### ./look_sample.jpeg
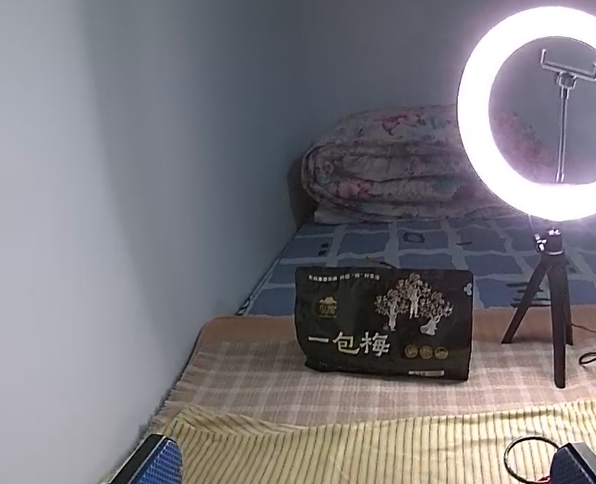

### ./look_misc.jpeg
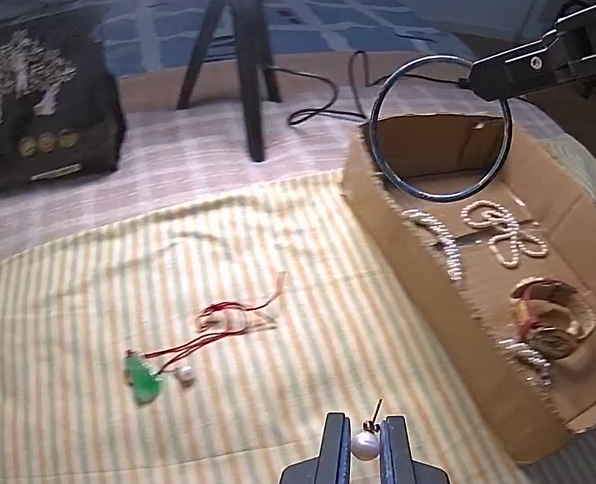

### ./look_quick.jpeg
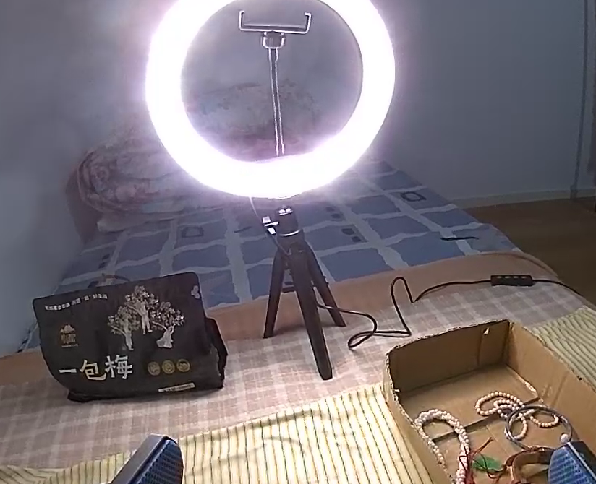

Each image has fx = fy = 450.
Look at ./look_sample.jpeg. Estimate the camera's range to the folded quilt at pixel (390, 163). 125.8 cm
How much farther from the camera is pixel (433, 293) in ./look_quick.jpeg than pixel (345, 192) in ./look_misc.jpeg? 30.8 cm
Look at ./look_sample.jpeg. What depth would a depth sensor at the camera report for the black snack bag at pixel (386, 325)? 56.1 cm
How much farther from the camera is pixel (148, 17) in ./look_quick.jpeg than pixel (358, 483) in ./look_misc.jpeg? 124.1 cm
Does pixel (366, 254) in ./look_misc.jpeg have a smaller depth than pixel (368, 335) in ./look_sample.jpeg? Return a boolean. True
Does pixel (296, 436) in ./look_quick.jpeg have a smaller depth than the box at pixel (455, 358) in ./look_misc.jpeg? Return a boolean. False
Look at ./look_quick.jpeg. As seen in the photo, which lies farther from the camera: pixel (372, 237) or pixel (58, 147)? Pixel (58, 147)
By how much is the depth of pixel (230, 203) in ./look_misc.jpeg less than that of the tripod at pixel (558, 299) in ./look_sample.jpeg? 15.9 cm
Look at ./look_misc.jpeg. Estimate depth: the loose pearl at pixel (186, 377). 24.4 cm
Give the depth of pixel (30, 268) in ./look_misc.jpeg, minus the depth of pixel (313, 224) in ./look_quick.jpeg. -77.3 cm
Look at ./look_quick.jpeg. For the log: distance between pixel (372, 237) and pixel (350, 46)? 55.2 cm
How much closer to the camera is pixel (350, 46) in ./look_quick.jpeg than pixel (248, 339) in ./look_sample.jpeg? 26.5 cm
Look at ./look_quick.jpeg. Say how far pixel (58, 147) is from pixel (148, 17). 66.4 cm
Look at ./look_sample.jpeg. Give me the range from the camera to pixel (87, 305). 47.4 cm
